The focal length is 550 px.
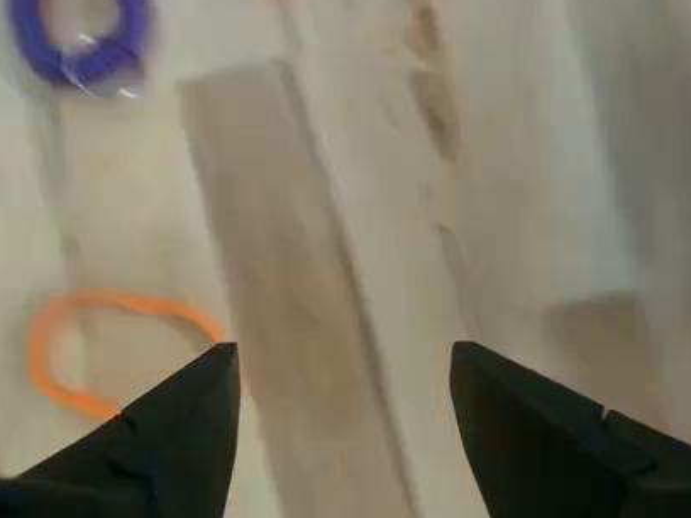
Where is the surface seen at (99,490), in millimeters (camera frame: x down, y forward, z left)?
(21, 48, 23)

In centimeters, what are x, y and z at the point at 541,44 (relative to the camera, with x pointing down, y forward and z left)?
(-7.0, 18.5, -6.4)

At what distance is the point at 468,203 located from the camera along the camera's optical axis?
0.183 meters

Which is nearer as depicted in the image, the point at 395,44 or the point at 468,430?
the point at 468,430

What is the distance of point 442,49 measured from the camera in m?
0.184

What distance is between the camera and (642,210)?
0.185 metres

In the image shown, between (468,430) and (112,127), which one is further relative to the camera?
(112,127)

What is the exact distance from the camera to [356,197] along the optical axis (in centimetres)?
18.2

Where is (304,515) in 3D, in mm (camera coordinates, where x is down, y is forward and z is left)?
(85, 180, 14)

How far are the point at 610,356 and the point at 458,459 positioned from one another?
60 millimetres

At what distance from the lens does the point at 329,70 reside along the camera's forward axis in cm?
18.2

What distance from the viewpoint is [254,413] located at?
7.05 inches

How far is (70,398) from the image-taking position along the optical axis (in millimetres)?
177

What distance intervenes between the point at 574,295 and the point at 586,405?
11.4 cm

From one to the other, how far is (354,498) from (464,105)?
13.4 centimetres

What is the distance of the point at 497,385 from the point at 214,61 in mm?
143

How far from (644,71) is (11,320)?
0.226 m

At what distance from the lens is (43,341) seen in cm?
17.7

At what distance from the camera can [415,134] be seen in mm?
183
